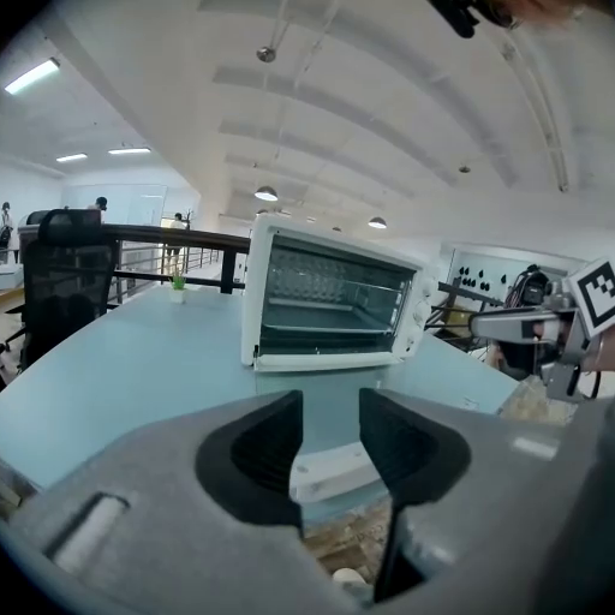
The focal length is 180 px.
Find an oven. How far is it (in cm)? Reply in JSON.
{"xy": [329, 306], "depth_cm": 57.2}
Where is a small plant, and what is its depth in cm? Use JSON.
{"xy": [178, 281], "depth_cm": 49.4}
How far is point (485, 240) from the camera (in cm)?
354.4
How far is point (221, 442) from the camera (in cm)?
4.6
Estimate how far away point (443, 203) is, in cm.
423.6
